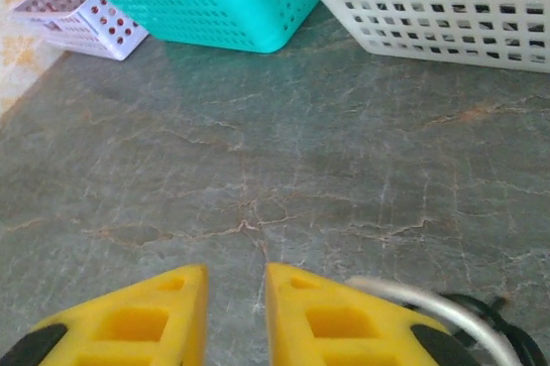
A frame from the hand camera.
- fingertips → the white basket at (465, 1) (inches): 6.8
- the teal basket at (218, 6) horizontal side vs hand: left
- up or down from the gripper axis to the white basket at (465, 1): up
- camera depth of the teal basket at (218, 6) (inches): 11.8
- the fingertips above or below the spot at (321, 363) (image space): above
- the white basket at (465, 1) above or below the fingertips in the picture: above
